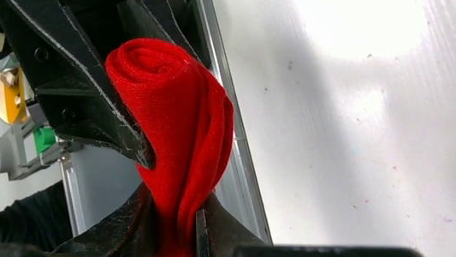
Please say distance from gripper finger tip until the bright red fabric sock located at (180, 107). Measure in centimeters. 5.8
